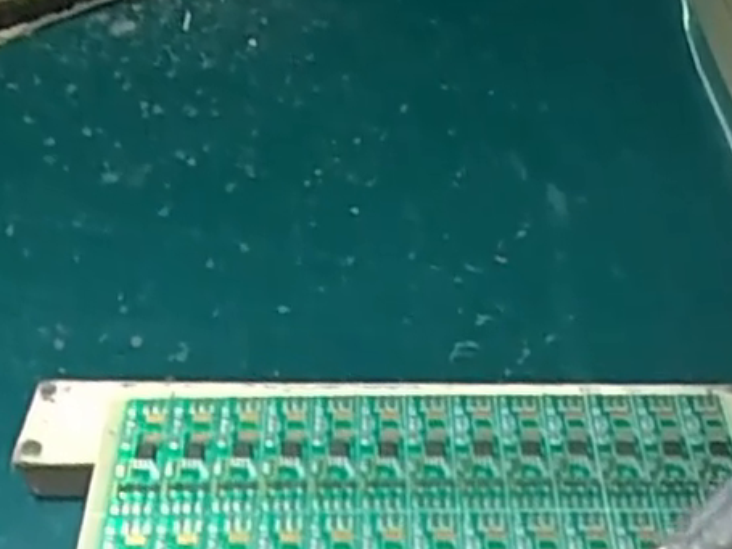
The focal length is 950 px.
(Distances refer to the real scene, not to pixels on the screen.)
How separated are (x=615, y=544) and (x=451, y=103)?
0.694 feet

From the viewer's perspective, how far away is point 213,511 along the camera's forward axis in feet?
0.765

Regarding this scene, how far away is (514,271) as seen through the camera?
328 mm

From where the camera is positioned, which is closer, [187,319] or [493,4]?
[187,319]

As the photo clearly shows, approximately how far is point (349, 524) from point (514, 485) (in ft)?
0.136

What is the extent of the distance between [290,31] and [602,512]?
27.1cm

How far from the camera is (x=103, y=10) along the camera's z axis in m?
0.435

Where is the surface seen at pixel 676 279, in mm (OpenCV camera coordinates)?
(108, 2, 330)

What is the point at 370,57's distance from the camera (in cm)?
41.1

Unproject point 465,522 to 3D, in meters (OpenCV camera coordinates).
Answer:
(0.024, 0.059, 0.231)

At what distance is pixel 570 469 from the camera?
0.787 ft

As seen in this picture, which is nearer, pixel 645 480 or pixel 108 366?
pixel 645 480

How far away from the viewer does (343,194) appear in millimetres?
354

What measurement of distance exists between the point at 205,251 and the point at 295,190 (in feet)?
0.141

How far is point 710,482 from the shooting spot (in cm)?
24.0

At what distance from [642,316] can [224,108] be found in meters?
0.184

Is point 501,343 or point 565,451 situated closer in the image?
point 565,451

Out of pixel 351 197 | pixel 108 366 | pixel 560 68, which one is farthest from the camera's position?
pixel 560 68

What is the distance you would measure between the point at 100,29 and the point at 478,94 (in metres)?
0.173

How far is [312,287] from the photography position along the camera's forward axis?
0.322 m

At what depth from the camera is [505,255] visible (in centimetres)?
33.3

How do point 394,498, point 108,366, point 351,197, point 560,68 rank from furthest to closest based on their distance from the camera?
point 560,68 → point 351,197 → point 108,366 → point 394,498

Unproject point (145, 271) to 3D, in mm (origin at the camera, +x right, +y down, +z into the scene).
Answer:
(-74, -1, 322)
